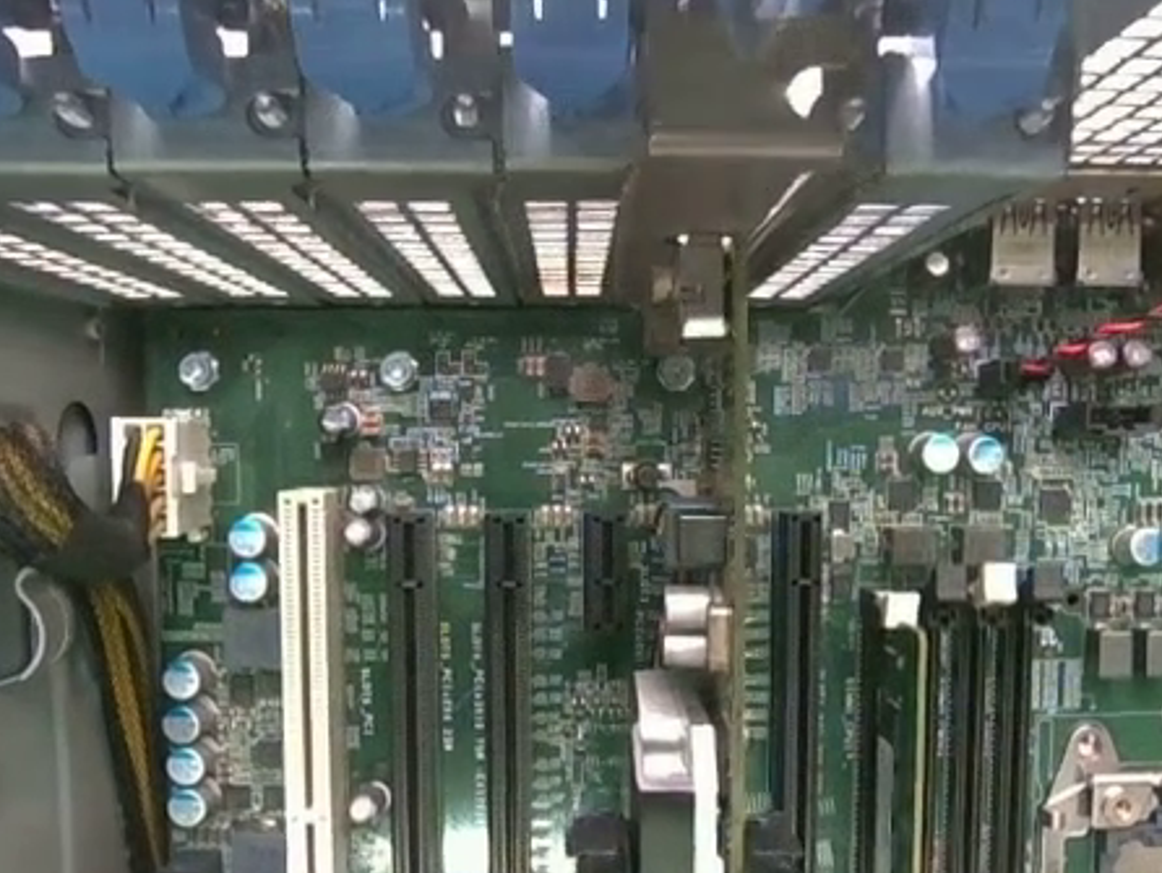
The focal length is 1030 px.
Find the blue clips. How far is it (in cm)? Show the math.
Position in the image: (569, 3)
Edges: (511, 32), (631, 32)
Apparent size = 631 - 511 = 120 px
Actual size ≈ 1.1 cm
Depth = focal length * actual size / apparent size = 1030 * 1.1 / 120 = 9.4 cm
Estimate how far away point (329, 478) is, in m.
0.217
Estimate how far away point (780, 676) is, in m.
0.220
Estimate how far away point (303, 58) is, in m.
0.096
